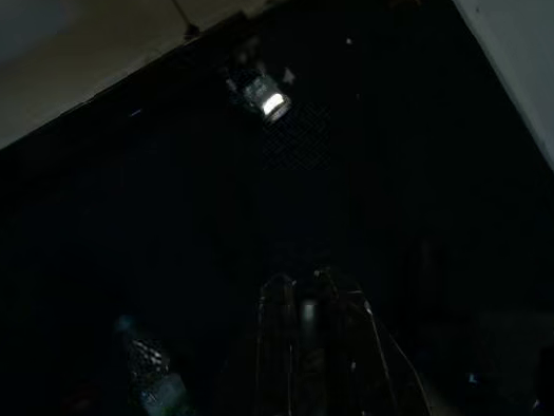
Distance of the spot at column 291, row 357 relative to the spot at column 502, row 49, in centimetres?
77.0 cm
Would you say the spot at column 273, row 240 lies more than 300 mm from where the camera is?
yes
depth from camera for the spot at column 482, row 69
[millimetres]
692 mm
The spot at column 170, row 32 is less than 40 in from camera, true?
yes
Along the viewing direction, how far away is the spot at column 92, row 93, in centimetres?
61.4 cm
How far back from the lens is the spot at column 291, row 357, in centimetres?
7.8 cm
